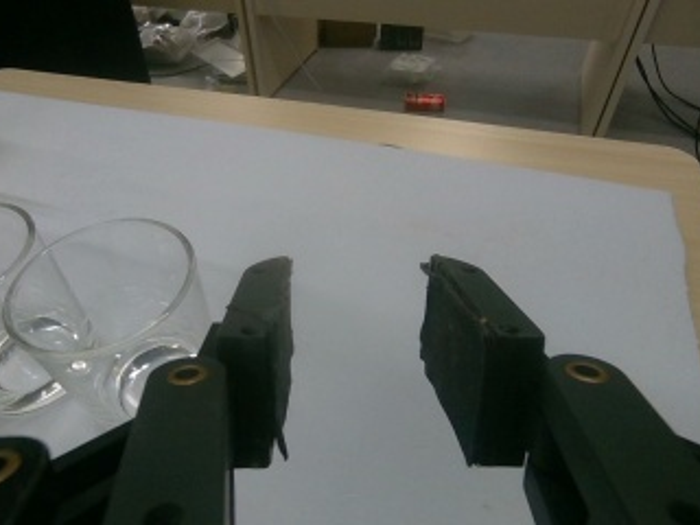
How much farther from the viewer is the surface at (x=42, y=130) than the white sheet near (x=464, y=206)? Give it in inches. Digits only.
3.7

How much farther from the viewer is the surface at (x=184, y=53) than the surface at (x=248, y=335)? Give it in inches. Digits only.
83.0

How much farther from the viewer is the surface at (x=29, y=33) than the surface at (x=635, y=331)? Give it in inches. Digits only.
37.6

How much farther from the viewer is the surface at (x=414, y=143) than the surface at (x=57, y=484)? Give it in inches. Digits only.
15.1

Compute the norm of the vector from the white sheet near (x=464, y=206) to the surface at (x=57, y=484). Give it in inches. Digits only.
12.3

